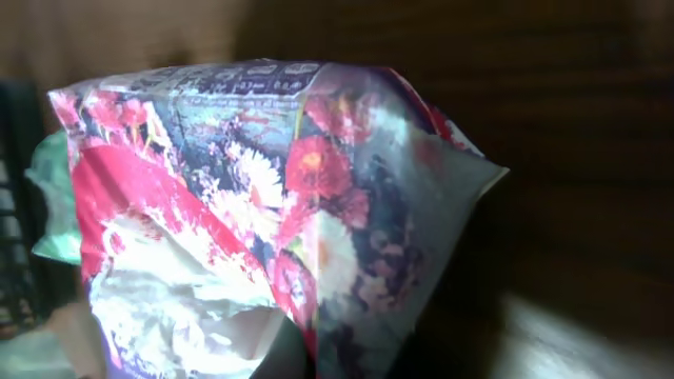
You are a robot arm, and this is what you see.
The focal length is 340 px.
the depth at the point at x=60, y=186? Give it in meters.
About 0.250 m from the camera.

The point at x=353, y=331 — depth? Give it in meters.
I'd say 0.066 m.

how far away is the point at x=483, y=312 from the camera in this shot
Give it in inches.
It's roughly 3.7 in from the lens.

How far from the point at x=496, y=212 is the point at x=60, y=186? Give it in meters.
0.293 m

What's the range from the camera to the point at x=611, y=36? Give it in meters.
0.066 m from the camera.

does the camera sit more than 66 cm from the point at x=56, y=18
no

